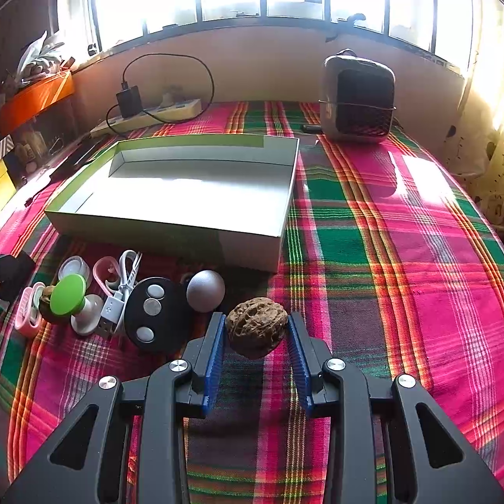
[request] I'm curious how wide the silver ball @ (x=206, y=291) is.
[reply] 2.2 cm
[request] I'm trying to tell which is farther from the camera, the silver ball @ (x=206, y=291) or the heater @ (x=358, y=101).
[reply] the heater
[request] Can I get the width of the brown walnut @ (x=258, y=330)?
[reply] 3.1 cm
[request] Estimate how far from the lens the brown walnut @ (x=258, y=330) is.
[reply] 10.3 cm
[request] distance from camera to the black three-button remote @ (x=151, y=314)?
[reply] 12.3 cm
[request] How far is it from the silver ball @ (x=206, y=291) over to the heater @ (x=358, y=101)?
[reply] 30.9 cm
